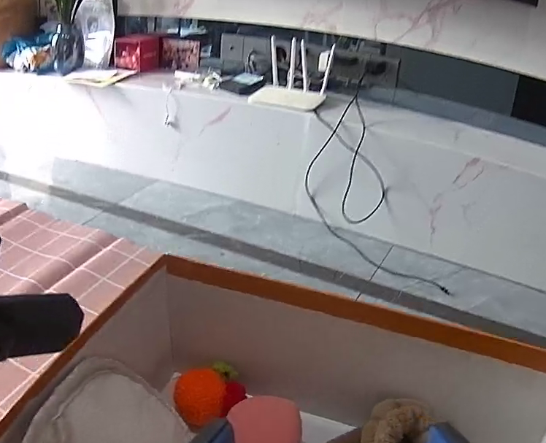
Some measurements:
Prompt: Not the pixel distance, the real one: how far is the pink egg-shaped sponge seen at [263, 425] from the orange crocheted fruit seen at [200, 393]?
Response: The actual distance between the pink egg-shaped sponge seen at [263, 425] and the orange crocheted fruit seen at [200, 393] is close to 5 centimetres.

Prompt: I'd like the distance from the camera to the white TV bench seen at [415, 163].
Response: The distance from the camera to the white TV bench seen at [415, 163] is 134 centimetres.

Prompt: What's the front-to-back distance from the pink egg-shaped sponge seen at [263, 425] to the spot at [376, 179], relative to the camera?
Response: Compared with the pink egg-shaped sponge seen at [263, 425], the spot at [376, 179] is farther from the lens by 105 centimetres.

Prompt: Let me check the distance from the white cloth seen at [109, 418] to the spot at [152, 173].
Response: The white cloth seen at [109, 418] and the spot at [152, 173] sit about 152 centimetres from each other.

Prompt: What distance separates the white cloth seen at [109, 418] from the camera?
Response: Looking through the camera, the white cloth seen at [109, 418] is about 29 centimetres away.

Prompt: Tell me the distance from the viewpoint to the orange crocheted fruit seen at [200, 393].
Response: Measured from the camera, the orange crocheted fruit seen at [200, 393] is 37 centimetres away.

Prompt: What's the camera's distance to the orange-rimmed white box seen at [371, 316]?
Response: As far as I can tell, the orange-rimmed white box seen at [371, 316] is 34 centimetres from the camera.

